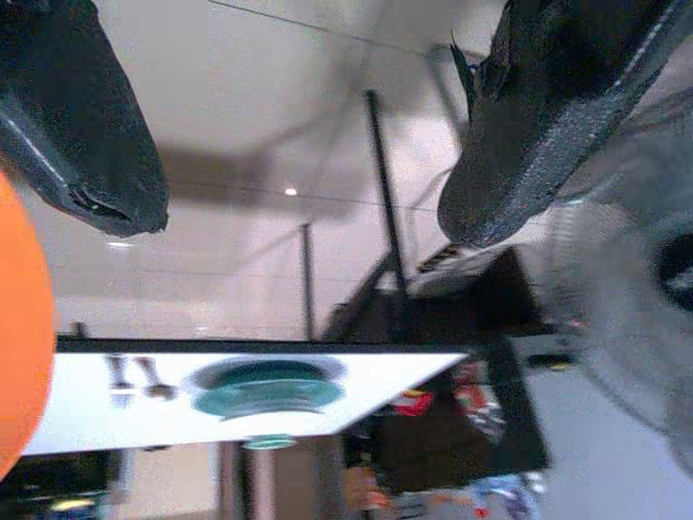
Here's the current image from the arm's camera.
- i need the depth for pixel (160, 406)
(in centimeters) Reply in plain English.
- The depth is 78 cm.
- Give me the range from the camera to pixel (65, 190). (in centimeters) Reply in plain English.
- I'd estimate 7 cm.
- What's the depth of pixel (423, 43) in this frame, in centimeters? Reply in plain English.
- It's roughly 97 cm from the lens.
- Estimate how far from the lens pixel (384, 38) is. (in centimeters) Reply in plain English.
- Its depth is about 95 cm.
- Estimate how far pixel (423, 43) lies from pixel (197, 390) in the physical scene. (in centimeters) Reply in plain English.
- Estimated: 85 cm.
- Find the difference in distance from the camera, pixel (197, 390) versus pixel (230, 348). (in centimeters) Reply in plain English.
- Just about 12 cm.
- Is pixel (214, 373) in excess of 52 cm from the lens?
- yes
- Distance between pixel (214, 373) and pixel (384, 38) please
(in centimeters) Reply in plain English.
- 76 cm or so.
